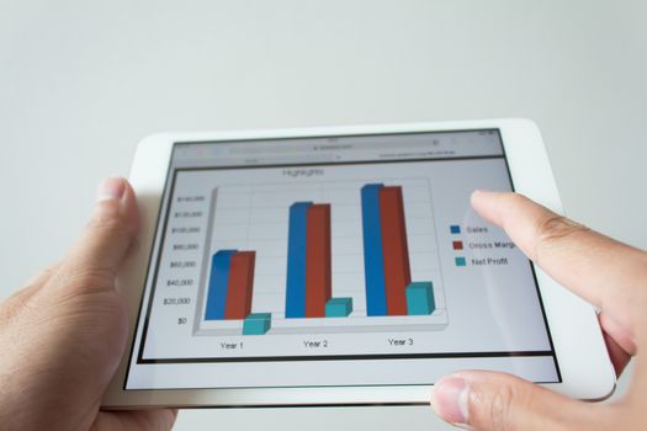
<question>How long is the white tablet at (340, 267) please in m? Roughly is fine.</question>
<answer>0.20 metres</answer>
